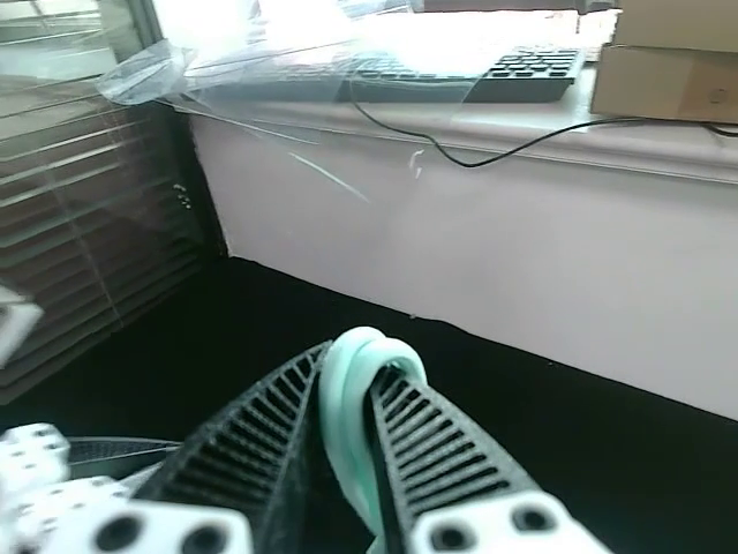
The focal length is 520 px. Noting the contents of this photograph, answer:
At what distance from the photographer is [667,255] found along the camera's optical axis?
460 millimetres

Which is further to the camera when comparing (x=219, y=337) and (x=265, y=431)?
(x=219, y=337)

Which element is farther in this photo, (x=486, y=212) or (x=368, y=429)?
(x=486, y=212)

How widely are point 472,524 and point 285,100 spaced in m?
0.554

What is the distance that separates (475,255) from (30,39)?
1.748 ft

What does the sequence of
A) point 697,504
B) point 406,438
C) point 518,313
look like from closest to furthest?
point 406,438 → point 697,504 → point 518,313

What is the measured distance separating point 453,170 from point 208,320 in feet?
1.435

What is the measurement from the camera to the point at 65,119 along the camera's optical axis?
0.617 meters

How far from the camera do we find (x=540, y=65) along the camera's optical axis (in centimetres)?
46.7

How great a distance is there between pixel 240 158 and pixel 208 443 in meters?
0.676

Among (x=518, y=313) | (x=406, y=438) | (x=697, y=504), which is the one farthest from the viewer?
(x=518, y=313)

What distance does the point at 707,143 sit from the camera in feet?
1.225

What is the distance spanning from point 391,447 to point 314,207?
0.614m

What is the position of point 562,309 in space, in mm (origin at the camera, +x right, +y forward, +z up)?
(210, 561, -41)

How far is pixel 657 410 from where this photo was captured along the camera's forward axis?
0.519m

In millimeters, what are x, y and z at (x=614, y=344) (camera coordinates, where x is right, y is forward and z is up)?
(259, 548, -77)

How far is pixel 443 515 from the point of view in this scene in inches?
3.05

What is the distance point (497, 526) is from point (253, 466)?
4.3 cm

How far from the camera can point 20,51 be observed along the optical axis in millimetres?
550

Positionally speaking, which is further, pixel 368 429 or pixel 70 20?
pixel 70 20

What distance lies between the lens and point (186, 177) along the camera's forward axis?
76.9 cm

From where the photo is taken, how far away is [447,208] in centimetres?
56.9

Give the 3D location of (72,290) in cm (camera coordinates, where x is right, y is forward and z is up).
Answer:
(-37.8, 67.6, -2.5)
